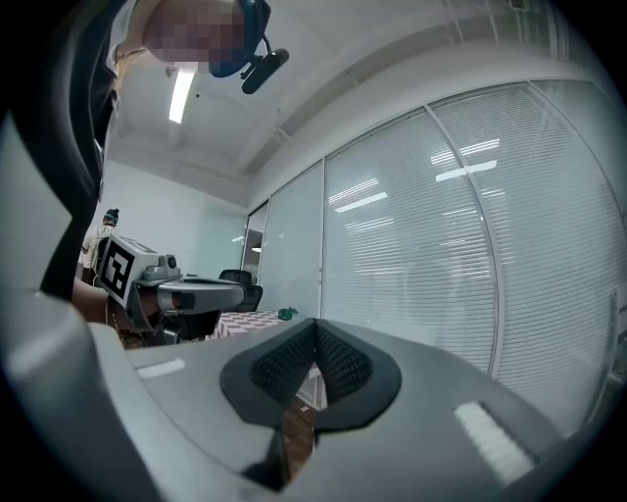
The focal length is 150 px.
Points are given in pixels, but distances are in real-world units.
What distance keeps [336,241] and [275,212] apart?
3.893 feet

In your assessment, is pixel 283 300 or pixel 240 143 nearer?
pixel 283 300

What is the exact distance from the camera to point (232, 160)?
2.852m

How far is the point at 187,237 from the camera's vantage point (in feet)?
6.782

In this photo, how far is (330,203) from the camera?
1.283 metres

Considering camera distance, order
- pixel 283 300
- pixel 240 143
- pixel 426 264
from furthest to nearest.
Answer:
1. pixel 240 143
2. pixel 283 300
3. pixel 426 264

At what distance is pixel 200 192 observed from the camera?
7.609 feet

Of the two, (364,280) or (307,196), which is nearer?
(364,280)

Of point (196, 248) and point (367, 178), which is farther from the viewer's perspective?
point (196, 248)

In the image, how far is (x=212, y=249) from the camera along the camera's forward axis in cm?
235.1

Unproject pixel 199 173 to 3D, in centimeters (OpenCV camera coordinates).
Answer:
(-227.9, -145.4, 232.7)

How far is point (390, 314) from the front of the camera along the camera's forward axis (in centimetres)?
74.0

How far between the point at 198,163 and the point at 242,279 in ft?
9.258

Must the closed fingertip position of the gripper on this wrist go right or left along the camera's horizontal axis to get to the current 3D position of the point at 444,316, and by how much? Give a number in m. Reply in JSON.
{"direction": "right", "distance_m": 0.649}

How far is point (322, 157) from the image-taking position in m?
1.508

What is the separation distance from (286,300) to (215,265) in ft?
5.831

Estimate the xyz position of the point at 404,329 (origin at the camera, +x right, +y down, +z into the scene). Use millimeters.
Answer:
(468, 435, 634)

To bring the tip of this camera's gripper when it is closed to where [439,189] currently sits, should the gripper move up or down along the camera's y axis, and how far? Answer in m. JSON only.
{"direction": "up", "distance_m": 0.383}

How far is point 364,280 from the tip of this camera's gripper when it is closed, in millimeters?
882

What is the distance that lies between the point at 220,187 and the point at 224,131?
1125mm

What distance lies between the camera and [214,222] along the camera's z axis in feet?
8.052

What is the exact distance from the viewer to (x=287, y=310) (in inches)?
43.39

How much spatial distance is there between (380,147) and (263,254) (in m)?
1.817

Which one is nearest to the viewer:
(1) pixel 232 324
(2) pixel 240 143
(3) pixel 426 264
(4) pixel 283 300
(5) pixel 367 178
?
(3) pixel 426 264

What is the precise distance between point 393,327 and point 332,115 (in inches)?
95.80

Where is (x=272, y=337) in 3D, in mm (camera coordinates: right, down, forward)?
(-22, 50, 71)

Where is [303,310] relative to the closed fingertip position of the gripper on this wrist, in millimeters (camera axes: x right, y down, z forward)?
(-83, 498, 1093)
